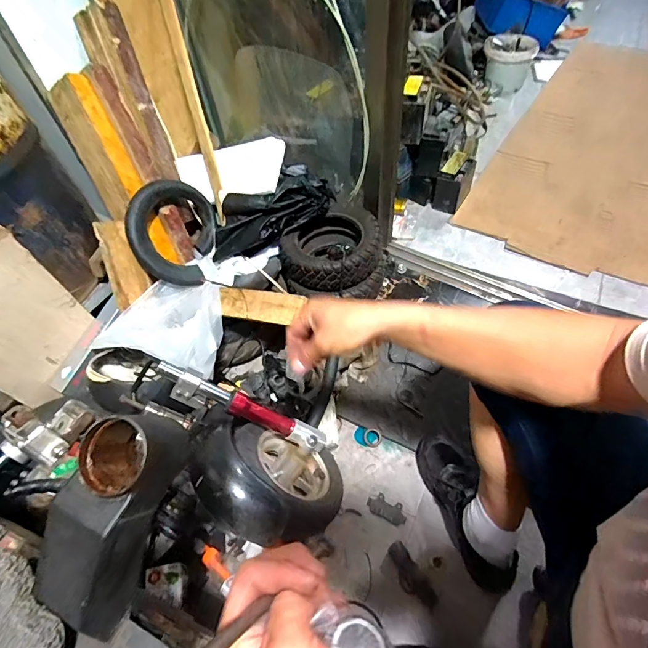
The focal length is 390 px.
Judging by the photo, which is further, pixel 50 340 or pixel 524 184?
pixel 524 184

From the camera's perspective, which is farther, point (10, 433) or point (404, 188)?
point (404, 188)

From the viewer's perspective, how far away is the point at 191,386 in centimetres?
67.6

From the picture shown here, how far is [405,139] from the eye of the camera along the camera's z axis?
1132 millimetres

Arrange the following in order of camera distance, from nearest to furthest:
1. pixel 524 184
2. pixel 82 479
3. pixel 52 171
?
pixel 82 479
pixel 52 171
pixel 524 184

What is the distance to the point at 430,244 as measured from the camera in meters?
1.151

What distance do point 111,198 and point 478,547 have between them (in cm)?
106.4

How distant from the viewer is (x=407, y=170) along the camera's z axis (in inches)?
48.20

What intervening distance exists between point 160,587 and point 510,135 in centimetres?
172.3

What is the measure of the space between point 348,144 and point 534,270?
647 mm

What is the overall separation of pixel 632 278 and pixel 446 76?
3.475 feet

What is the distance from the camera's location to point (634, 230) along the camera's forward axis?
44.42 inches

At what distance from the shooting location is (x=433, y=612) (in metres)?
0.703

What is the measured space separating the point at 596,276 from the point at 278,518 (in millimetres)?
1005

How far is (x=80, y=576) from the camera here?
246 mm

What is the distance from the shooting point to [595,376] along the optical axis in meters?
0.375

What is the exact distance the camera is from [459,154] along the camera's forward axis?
45.96 inches

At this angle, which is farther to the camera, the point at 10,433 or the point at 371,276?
the point at 371,276

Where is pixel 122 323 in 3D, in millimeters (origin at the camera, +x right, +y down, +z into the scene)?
(-453, -2, 868)

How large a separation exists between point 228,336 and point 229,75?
33.91 inches

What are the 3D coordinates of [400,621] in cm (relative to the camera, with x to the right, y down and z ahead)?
(13.9, 53.8, 69.9)

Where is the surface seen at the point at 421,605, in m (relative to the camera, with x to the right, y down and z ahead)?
(0.178, 0.518, 0.711)

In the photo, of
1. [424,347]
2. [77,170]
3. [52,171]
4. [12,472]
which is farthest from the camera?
[77,170]
